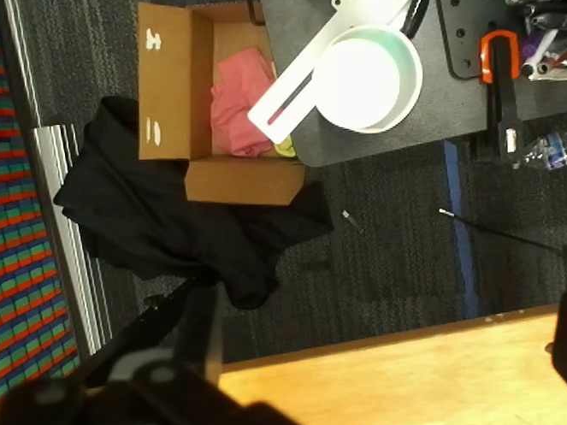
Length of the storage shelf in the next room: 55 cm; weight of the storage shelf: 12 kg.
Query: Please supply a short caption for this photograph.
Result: Open cardboard box beside a grey table
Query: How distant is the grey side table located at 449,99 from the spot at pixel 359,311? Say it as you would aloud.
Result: nine hundred forty-three millimetres
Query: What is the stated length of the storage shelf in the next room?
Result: 55 cm
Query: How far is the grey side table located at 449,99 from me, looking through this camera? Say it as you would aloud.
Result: five hundred forty-six millimetres
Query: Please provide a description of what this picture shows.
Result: The picture shows an open cardboard box holding pink fabric, a black cloth on a dark carpet, and a grey surface bearing a round white container, with a light wooden surface in the foreground.
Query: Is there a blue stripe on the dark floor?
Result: Yes, there is.
